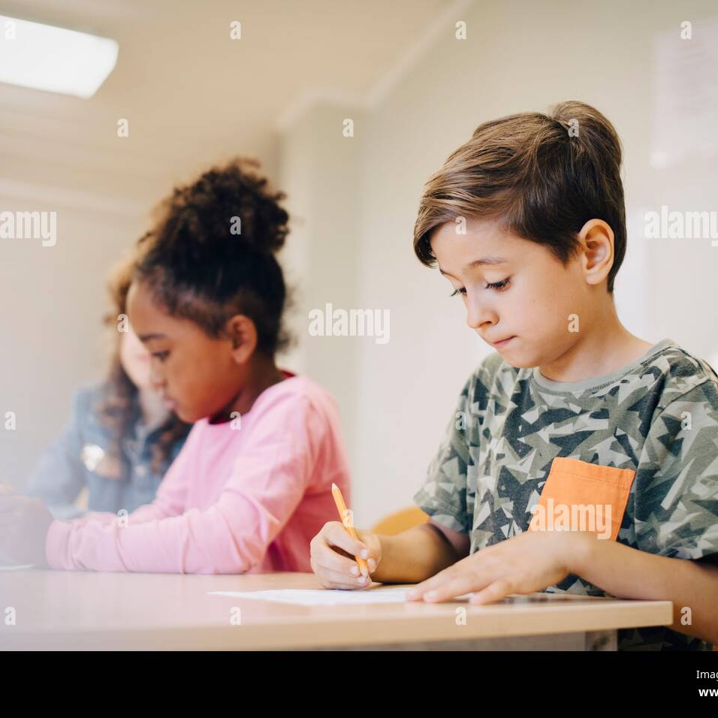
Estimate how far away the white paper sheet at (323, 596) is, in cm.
66.0
